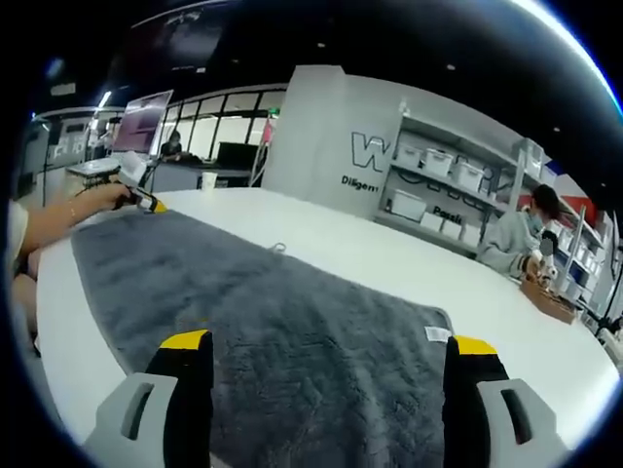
The small white label at <435, 333> is at a depth of 25cm.
The grey plush microfibre towel at <282, 322> sits 22cm from the camera.
The point at <453, 207> has a depth from the camera of 230cm.
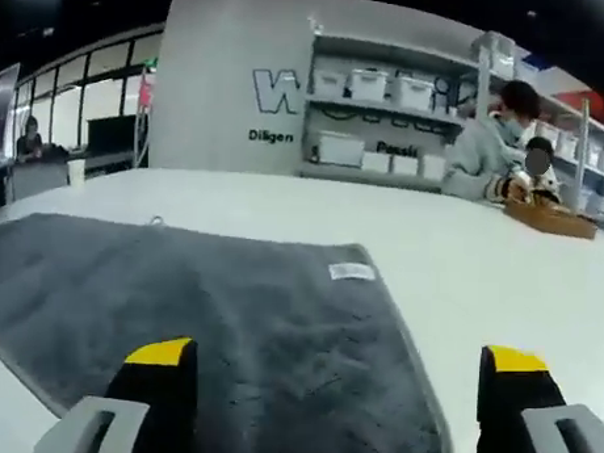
The wooden box at <550, 218> is at a depth of 60cm.
The point at <298, 55> sits 244cm from the camera.
The white label at <352, 272> has a depth from the camera of 32cm.
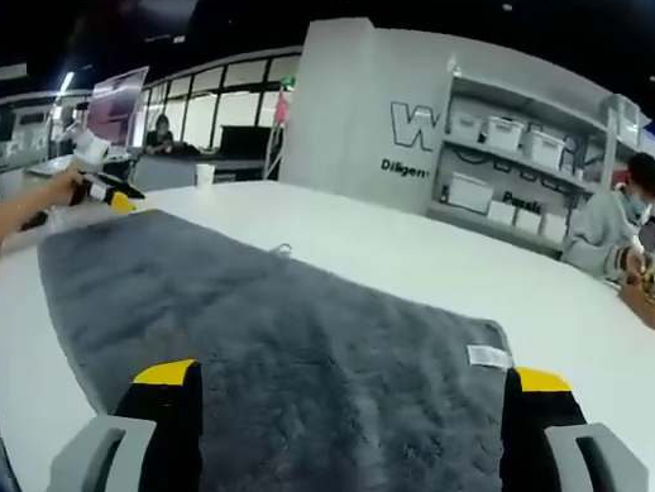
The point at <377, 215> is at a depth of 88cm.
The lettered wall at <412, 127> sits 244cm from the camera.
The point at <473, 89> has a depth from the camera of 179cm.
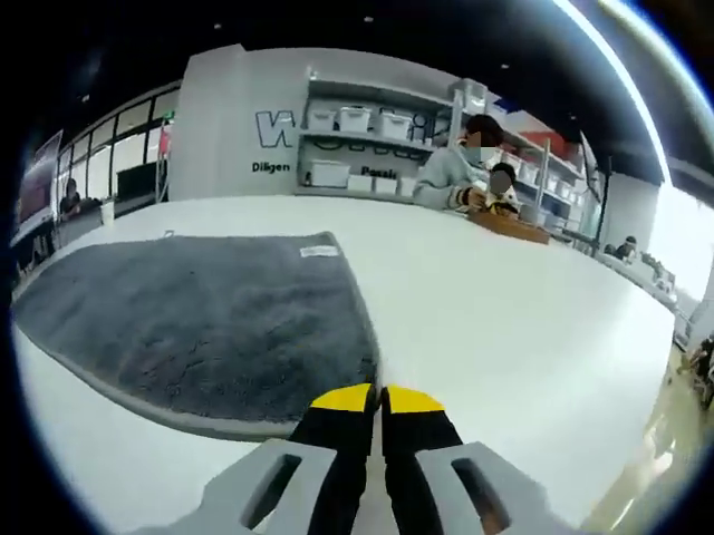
The small label at <318, 252> is at a depth of 32cm.
The point at <460, 400> sits 13cm from the camera.
The point at <183, 202> has a depth from the camera of 82cm.
